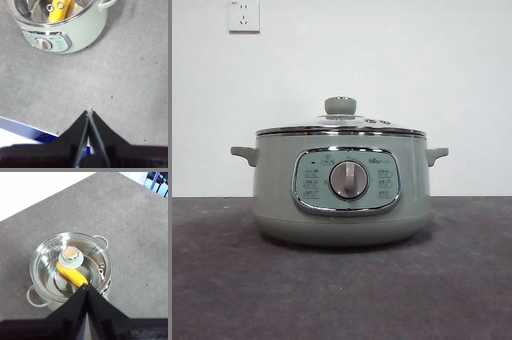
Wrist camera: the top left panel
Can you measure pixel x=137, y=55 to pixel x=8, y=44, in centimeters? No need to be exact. 39
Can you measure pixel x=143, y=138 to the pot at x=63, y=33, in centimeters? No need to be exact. 30
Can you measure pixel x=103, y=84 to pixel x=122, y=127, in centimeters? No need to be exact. 12
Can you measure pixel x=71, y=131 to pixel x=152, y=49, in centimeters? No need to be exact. 40
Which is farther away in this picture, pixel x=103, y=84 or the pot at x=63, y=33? pixel x=103, y=84
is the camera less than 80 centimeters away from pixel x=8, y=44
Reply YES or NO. YES
